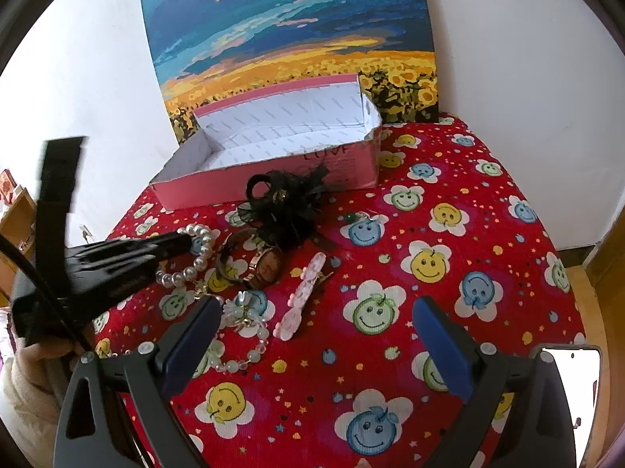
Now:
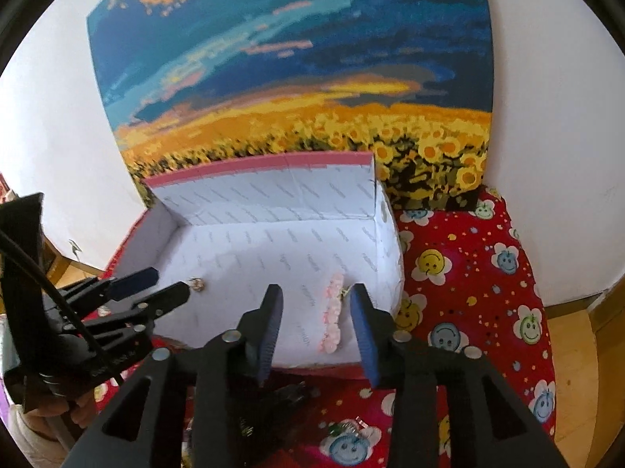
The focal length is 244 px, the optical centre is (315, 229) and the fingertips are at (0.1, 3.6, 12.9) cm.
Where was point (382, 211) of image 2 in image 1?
[367, 109]
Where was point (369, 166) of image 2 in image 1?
[356, 82]
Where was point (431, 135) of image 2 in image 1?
[395, 68]
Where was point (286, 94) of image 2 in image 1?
[302, 49]
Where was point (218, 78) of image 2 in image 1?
[256, 41]
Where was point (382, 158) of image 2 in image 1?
[365, 85]
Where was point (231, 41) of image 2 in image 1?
[267, 18]
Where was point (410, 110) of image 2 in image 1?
[380, 54]
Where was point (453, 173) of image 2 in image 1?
[415, 93]
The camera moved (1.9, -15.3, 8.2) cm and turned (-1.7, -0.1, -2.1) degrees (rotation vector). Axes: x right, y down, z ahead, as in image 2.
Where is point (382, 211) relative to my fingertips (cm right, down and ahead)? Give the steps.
Match in image 1: (367, 109)
Lens distortion: too large to triangulate
Depth ≈ 21.1 cm
Right of the camera = (x - centre x) × depth / focal length = (382 - 315) × 21.1 / 244 = 5.8 cm
Down from the camera = (y - centre y) × depth / focal length = (211 - 229) × 21.1 / 244 = -1.6 cm
From the fingertips = (right, down, depth) - fingertips = (5.8, -1.6, 21.1) - (0.1, 3.6, 12.9) = (5.7, -5.2, 8.2) cm
Between the fingers? no
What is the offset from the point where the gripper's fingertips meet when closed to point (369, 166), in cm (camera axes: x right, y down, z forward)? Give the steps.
Match in image 1: (356, 82)
Lens distortion: too large to triangulate
Depth ≈ 19.7 cm
Right of the camera ≈ 4.6 cm
Down from the camera ≈ -5.3 cm
From the fingertips = (right, down, depth) - fingertips = (4.6, -5.3, 19.7) - (0.1, 3.6, 12.9) = (4.5, -8.9, 6.8) cm
Between the fingers? no
